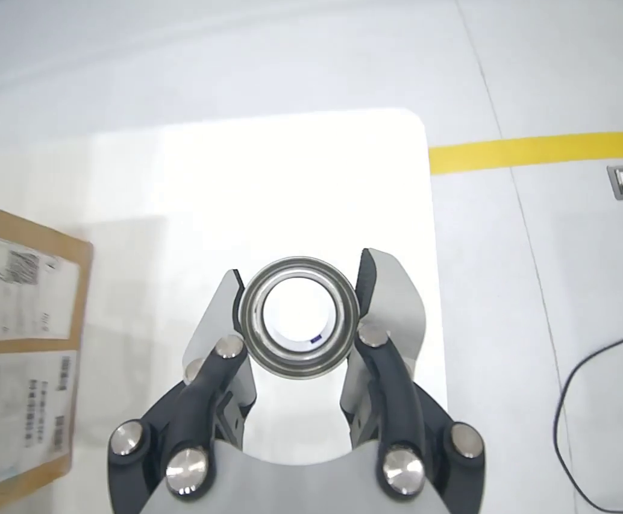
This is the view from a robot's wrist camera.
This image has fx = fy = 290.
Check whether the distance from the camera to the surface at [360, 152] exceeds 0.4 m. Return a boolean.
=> false
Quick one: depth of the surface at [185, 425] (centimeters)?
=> 6.5
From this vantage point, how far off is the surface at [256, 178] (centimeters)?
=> 30.2
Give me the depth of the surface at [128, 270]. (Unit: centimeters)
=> 29.7
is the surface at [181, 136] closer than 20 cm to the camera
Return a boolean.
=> false
